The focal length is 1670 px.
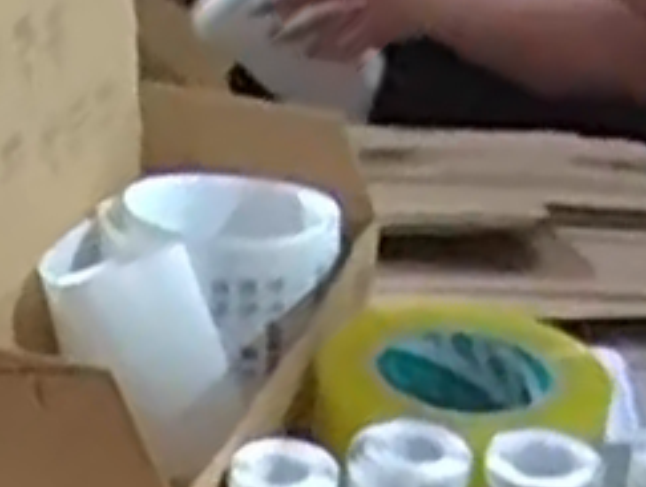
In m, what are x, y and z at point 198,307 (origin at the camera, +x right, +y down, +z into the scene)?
(-0.057, 0.029, 0.772)

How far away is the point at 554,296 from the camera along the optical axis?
3.505ft

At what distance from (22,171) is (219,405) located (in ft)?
0.467

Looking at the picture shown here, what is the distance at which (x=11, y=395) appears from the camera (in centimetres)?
57.4

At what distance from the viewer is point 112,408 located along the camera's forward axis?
56.2cm

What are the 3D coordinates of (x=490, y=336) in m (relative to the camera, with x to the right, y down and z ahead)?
(0.076, 0.042, 0.759)

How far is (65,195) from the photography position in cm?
79.1

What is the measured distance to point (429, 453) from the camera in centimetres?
64.7

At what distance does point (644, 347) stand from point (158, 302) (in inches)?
14.88

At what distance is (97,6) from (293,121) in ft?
0.391

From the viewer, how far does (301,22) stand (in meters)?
1.439

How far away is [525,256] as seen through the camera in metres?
1.067

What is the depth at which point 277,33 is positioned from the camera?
1.449 metres

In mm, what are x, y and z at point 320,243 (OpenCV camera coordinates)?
(-1, 0, 798)

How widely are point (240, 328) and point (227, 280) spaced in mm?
23

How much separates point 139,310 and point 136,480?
188 mm

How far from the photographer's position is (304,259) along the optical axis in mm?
793
